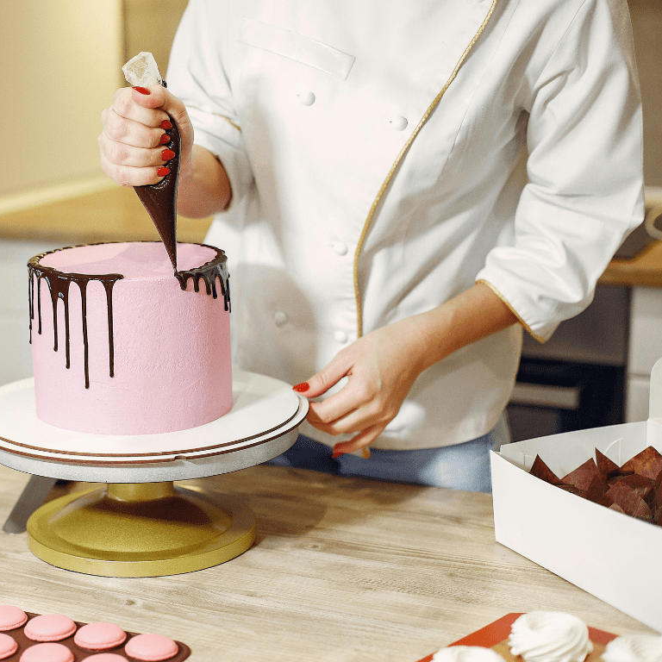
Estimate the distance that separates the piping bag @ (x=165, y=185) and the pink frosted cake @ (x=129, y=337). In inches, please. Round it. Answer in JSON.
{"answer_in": 6}
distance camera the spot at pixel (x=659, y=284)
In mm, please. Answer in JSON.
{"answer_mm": 2039}
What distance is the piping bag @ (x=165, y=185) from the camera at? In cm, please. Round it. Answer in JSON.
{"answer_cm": 129}
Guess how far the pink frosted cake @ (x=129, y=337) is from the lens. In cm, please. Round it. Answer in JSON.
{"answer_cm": 125}
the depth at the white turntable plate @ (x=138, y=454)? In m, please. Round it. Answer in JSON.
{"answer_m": 1.22}
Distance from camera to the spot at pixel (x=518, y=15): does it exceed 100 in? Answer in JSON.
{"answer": false}
